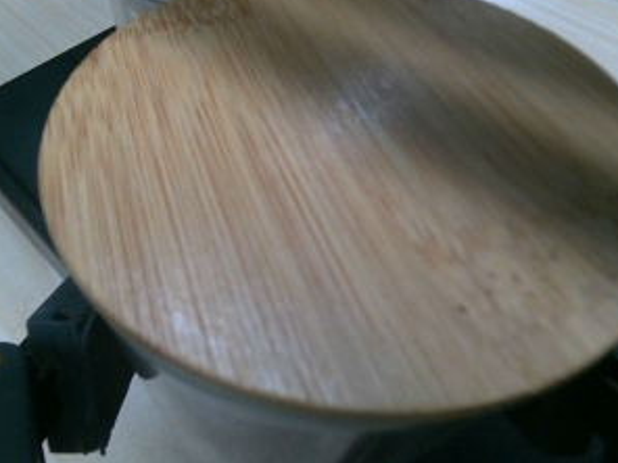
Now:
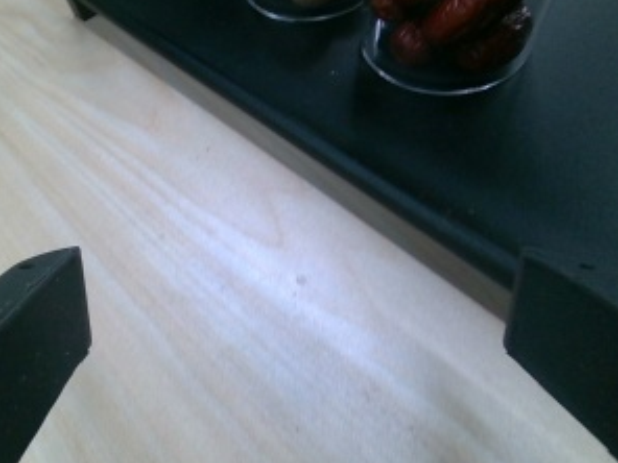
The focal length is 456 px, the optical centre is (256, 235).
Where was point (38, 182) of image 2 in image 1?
out of view
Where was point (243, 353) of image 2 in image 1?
out of view
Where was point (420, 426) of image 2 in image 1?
out of view
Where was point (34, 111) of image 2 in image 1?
out of view
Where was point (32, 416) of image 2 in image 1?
on the gripper
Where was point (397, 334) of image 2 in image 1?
out of view
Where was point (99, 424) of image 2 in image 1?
out of view
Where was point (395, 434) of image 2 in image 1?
out of view
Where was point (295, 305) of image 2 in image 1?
out of view
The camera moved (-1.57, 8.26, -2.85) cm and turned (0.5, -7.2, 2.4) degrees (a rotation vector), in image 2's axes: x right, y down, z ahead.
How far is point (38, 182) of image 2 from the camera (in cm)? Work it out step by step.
Same point in image 1: out of view, so can't triangulate
Depth ≈ 18.4 cm
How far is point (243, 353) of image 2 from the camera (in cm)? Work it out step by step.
Same point in image 1: out of view, so can't triangulate
Depth ≈ 13.5 cm
